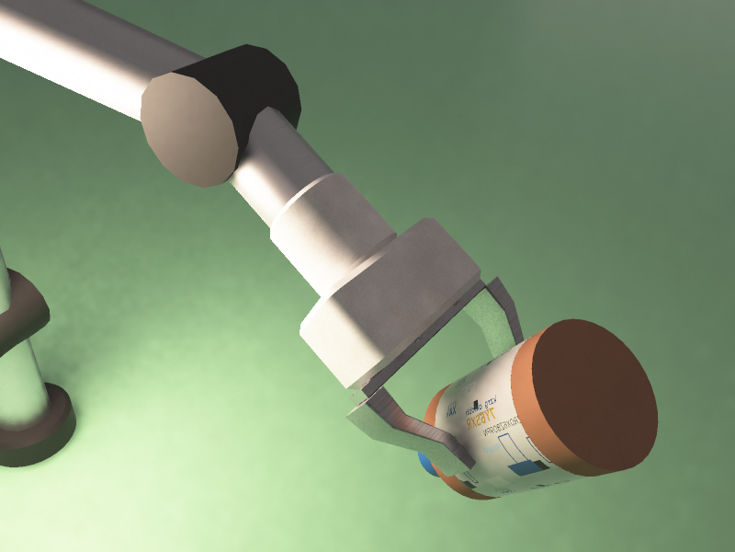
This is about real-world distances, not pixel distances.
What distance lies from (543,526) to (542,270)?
44.5 cm

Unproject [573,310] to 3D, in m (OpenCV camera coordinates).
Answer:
(0.299, 0.050, 0.826)

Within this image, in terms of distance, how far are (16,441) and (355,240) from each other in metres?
0.424

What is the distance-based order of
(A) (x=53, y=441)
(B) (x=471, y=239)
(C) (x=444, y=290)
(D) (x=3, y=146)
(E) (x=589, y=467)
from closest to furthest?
1. (E) (x=589, y=467)
2. (C) (x=444, y=290)
3. (A) (x=53, y=441)
4. (B) (x=471, y=239)
5. (D) (x=3, y=146)

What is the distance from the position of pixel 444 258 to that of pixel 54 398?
453 millimetres

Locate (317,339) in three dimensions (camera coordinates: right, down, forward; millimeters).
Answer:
(-26, 33, 294)

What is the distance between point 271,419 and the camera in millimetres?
613

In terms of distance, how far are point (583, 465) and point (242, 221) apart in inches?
30.01

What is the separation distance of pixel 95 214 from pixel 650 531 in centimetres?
84.5

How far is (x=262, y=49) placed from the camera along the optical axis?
0.329m

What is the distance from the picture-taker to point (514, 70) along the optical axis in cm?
176.1

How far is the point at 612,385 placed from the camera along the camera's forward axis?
0.248 m

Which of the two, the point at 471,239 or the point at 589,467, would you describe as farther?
the point at 471,239

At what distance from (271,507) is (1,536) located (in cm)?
22.7

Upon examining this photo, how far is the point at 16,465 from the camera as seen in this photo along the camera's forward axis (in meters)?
0.530

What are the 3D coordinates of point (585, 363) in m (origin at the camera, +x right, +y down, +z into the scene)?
(0.095, 0.038, 0.248)

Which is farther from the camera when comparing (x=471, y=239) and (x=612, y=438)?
(x=471, y=239)

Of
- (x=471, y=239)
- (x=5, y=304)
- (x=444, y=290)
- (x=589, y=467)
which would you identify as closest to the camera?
(x=589, y=467)

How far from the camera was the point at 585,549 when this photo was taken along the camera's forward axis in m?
0.535

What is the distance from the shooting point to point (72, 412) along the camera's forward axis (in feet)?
1.848

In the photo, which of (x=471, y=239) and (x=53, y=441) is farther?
(x=471, y=239)

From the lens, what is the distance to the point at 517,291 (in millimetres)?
848

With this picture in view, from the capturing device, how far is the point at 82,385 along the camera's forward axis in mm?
620
